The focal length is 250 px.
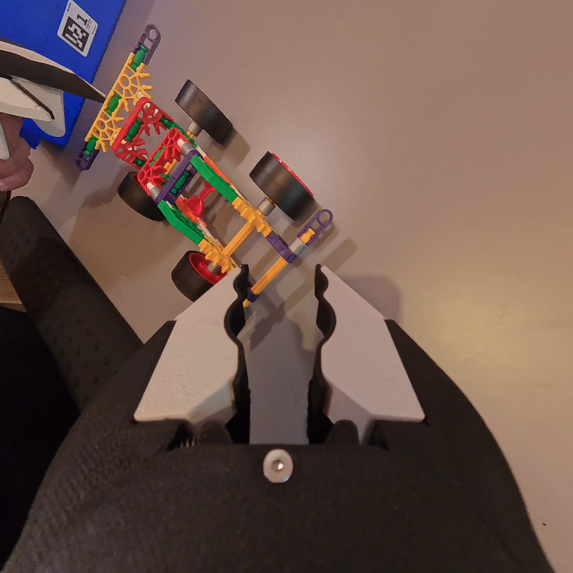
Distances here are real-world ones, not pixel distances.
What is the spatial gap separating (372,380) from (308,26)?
0.262 metres

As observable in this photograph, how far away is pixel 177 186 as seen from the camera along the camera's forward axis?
180 millimetres

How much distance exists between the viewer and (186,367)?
0.238ft

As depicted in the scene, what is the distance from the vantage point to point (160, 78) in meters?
0.275

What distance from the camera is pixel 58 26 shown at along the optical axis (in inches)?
11.36

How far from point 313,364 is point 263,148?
0.566 feet

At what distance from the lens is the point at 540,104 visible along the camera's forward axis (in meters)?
0.134

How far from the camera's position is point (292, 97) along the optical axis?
20.0 centimetres

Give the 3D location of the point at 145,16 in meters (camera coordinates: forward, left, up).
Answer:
(0.300, 0.167, 0.316)

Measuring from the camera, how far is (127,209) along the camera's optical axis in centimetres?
27.7

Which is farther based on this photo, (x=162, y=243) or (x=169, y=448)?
(x=162, y=243)

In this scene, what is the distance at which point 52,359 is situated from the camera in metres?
0.277

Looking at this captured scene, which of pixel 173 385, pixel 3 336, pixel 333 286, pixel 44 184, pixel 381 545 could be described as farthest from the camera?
pixel 44 184

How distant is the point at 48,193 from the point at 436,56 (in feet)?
1.584

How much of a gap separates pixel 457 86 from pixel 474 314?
0.131 m

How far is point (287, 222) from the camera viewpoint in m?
0.190

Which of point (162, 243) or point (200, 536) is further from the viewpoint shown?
point (162, 243)

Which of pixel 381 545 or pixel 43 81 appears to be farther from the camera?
pixel 43 81

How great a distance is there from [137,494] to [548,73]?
9.23 inches

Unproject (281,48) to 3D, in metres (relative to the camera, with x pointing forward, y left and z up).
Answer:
(0.210, 0.005, 0.193)

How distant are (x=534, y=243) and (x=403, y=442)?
0.435 ft

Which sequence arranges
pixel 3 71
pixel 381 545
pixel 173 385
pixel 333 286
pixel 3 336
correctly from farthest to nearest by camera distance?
1. pixel 3 336
2. pixel 3 71
3. pixel 333 286
4. pixel 173 385
5. pixel 381 545

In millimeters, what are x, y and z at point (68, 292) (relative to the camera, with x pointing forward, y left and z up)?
(275, 244, -7)
